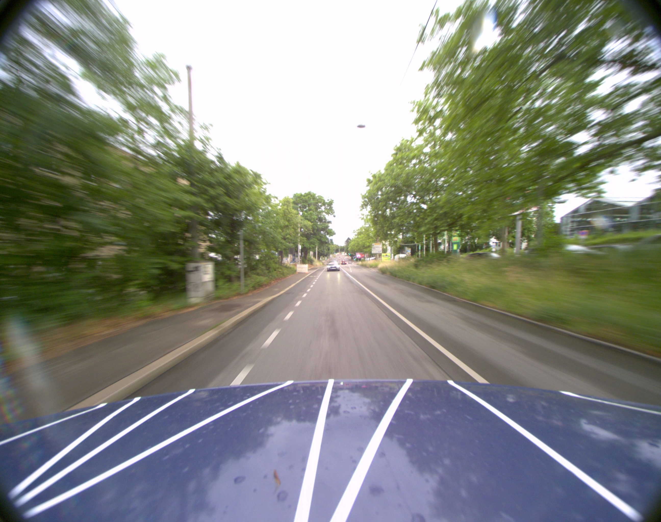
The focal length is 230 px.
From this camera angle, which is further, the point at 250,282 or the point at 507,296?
the point at 250,282

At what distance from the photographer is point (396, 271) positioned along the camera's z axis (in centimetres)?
2129

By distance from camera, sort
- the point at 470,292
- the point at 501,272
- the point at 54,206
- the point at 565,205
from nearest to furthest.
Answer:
the point at 54,206, the point at 470,292, the point at 501,272, the point at 565,205

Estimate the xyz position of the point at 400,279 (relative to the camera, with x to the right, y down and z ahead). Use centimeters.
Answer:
(544, 126, 1839)

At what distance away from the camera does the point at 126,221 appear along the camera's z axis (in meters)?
6.50

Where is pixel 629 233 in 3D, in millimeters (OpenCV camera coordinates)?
(27227, -2756, 21256)

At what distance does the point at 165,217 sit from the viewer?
6.81 meters

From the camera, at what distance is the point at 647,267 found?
6.36 metres

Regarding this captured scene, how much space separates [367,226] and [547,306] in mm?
44436

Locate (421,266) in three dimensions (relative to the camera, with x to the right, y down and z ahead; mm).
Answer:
(6953, 237, 17979)

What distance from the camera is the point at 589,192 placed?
43.5 feet

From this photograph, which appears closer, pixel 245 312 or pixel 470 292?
pixel 245 312

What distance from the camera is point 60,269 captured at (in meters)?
5.39

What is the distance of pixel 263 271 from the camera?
1735cm

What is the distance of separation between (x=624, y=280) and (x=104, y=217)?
41.6ft

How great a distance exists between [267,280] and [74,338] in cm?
1187

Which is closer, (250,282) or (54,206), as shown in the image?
(54,206)

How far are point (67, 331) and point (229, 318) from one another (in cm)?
313

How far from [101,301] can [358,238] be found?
54.7 metres

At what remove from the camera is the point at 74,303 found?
458 cm

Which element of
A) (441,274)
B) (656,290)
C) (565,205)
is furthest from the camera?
(565,205)

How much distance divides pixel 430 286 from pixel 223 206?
1058 centimetres

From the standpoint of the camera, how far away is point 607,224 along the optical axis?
76.3ft
